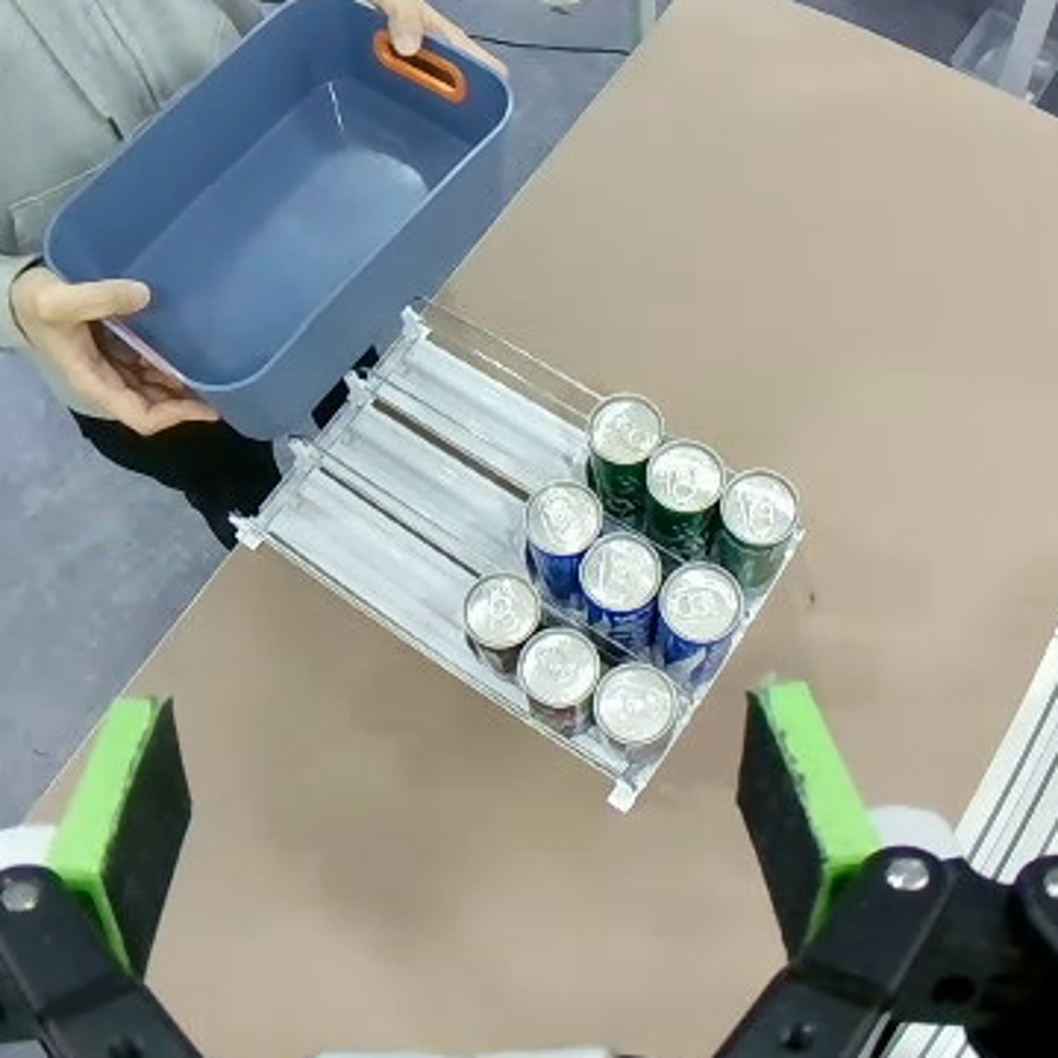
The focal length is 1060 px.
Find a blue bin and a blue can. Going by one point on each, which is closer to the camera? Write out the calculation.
Blue bin: at (307, 195), depth: about 75.6 cm
Blue can: at (621, 571), depth: about 65.2 cm
Compare the depths: 65.2 < 75.6
Closer: blue can
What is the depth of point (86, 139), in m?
0.693
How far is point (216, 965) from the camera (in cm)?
69.4
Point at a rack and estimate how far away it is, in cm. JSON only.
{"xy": [398, 504], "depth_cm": 84.4}
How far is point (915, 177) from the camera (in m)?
0.925
